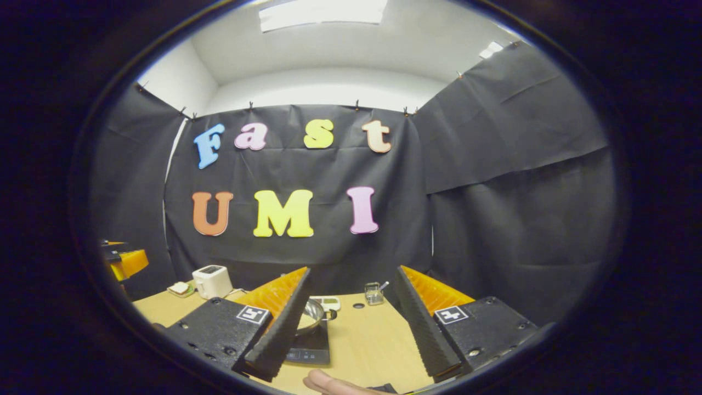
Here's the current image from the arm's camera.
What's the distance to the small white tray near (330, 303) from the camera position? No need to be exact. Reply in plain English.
The depth is 0.70 m.

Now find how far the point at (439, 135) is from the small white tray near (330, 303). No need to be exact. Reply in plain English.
Close to 1.24 m.

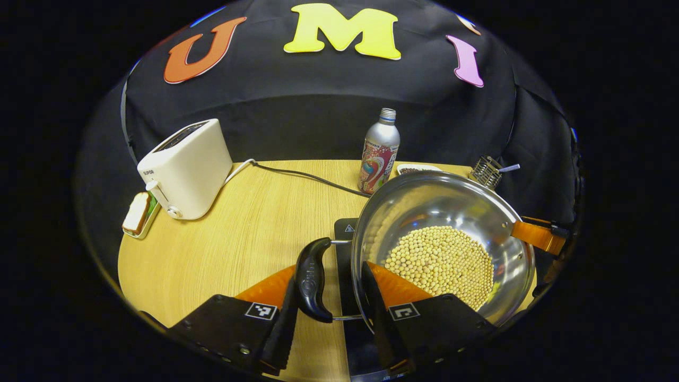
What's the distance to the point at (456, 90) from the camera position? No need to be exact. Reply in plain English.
The depth is 0.39 m.

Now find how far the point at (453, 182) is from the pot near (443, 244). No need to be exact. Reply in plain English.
Close to 0.10 m.

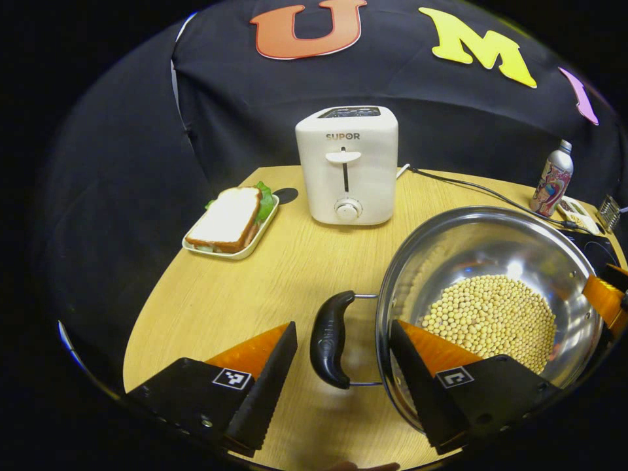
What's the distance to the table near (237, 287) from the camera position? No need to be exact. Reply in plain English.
The depth is 0.24 m.

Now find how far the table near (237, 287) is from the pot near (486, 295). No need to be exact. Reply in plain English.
Close to 0.29 m.

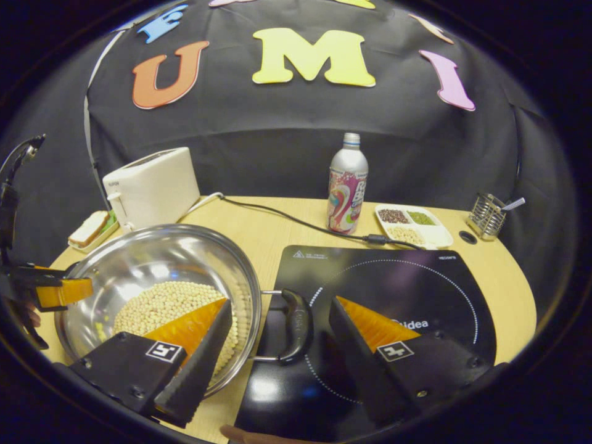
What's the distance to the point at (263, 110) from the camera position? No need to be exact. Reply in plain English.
The depth is 0.49 m.

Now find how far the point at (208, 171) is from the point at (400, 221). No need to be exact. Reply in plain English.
Close to 0.58 m.

